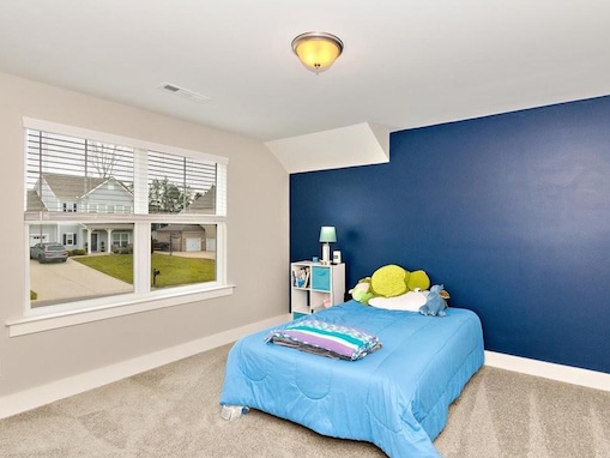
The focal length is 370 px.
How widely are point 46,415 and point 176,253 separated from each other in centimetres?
164

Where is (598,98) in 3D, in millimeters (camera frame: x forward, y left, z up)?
(2731, -2345, 1037)

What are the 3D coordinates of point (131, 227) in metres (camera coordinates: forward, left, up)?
(3.47, 1.56, 0.02)

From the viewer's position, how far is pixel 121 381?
316cm

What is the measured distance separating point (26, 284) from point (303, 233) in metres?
2.79

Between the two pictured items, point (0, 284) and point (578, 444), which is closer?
point (578, 444)

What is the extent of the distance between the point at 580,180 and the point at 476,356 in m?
1.69

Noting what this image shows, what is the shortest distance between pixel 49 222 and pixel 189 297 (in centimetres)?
135

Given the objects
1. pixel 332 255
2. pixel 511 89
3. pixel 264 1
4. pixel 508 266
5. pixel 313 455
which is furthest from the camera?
pixel 332 255

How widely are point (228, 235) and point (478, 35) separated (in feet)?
9.98

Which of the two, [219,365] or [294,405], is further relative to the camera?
[219,365]

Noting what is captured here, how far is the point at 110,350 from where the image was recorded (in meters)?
3.21

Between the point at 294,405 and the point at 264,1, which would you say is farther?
the point at 294,405

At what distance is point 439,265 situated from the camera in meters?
3.61

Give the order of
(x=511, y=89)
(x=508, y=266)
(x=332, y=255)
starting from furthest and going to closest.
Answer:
(x=332, y=255), (x=508, y=266), (x=511, y=89)

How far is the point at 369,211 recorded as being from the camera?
412 cm

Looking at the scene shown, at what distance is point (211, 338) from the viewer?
396 cm

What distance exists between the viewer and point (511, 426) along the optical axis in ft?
7.33

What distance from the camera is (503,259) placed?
3.21 m

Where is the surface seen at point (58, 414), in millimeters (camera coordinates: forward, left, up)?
(2642, 1663, -1258)

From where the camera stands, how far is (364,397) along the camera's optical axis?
6.41 feet

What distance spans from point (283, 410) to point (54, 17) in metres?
2.49

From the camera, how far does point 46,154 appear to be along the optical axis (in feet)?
9.64
